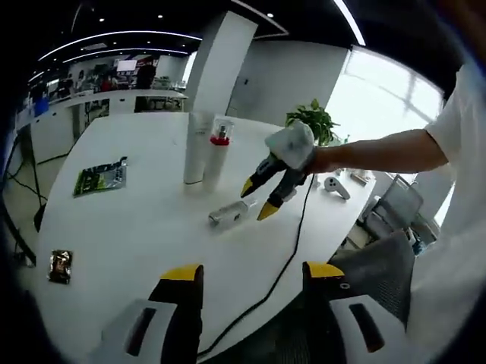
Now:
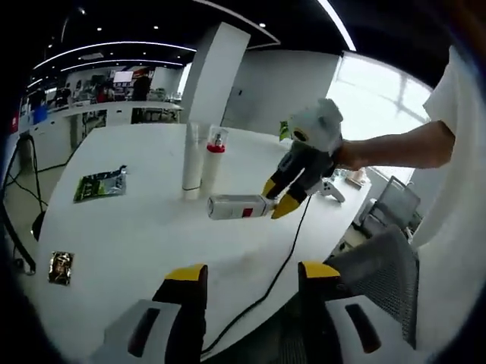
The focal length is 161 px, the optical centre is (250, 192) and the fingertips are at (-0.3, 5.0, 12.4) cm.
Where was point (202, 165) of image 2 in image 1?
[205, 158]
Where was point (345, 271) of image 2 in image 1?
[350, 271]
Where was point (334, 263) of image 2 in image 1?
[338, 263]
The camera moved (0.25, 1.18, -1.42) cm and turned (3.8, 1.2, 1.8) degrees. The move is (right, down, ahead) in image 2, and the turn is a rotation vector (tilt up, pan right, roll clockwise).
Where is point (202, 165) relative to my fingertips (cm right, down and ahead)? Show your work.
Same point in image 1: (205, 158)
Lens distortion: small
Corrected for the turn = (205, 158) rotated by (-3.8, -1.2, -1.8) degrees = (201, 170)
Shift in y = 170 − 165 = 5 px, too small to triangulate
Estimated depth ≈ 32.9 cm
Right of the camera ≈ -10.3 cm
Down from the camera ≈ -5.7 cm
Offset = (right, down, depth) − fingertips = (-10.3, -5.7, 32.9) − (-0.3, 5.0, 12.4) = (-10.0, -10.7, 20.5) cm
Between the fingers? no
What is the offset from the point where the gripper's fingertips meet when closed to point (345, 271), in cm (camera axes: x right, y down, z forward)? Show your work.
Same point in image 1: (350, 271)
Lens distortion: too large to triangulate
Estimated depth ≈ 23.1 cm
Right of the camera ≈ 17.5 cm
Down from the camera ≈ 14.5 cm
Offset = (right, down, depth) − fingertips = (17.5, 14.5, 23.1) − (-0.3, 5.0, 12.4) = (17.8, 9.5, 10.7) cm
Between the fingers? no
